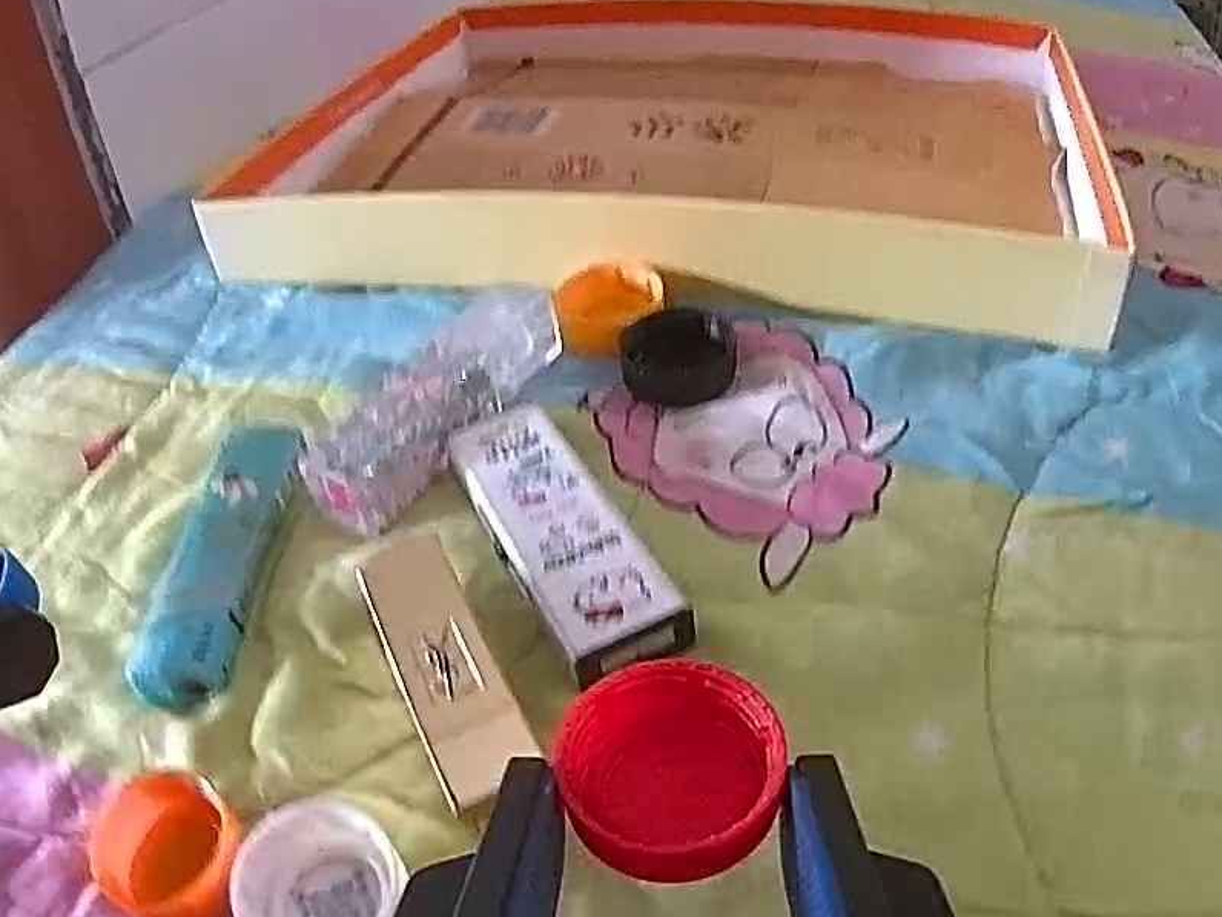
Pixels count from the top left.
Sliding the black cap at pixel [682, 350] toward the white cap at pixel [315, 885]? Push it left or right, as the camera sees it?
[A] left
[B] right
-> [A] left
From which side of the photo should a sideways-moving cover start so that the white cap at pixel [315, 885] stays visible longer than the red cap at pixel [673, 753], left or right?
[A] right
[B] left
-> [A] right
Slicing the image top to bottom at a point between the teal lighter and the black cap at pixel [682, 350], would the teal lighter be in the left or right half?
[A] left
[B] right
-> [A] left
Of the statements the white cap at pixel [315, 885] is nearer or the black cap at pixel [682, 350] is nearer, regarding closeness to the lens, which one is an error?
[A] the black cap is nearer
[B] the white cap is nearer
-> [A] the black cap is nearer
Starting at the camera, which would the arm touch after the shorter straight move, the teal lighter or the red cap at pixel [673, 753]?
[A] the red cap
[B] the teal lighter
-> [A] the red cap
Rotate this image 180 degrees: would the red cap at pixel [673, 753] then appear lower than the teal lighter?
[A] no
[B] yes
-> [A] no
